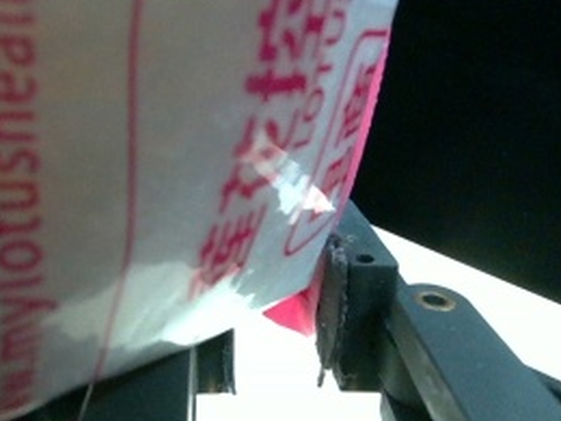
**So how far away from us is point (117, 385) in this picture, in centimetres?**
Approximately 5.6cm.

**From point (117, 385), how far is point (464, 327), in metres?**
Approximately 0.049m.

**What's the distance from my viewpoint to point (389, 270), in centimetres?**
Approximately 8.0cm.

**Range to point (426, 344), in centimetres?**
Approximately 6.8cm.

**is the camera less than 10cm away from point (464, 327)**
Yes.

